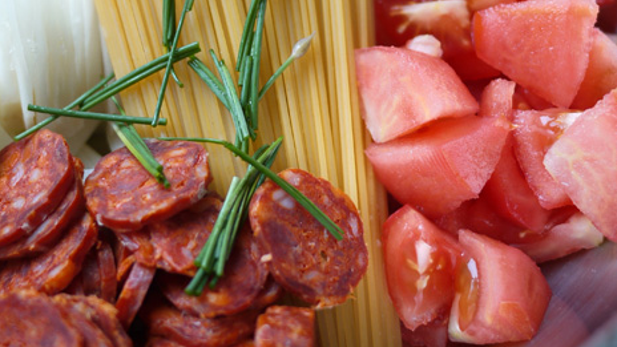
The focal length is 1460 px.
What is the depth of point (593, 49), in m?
0.41
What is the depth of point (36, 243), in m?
0.37
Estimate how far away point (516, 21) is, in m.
0.40
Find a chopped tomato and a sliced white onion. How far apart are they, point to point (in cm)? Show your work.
Chopped tomato: at (605, 165), depth ≈ 38.0 cm
Sliced white onion: at (37, 29), depth ≈ 41.6 cm
Difference in the image plane ≈ 15.9 cm
Depth difference = 41.6 - 38.0 = 3.6 cm
Total distance = sqrt(difference in the image plane^2 + depth difference^2) = sqrt(15.9^2 + 3.6^2) = 16.3 cm
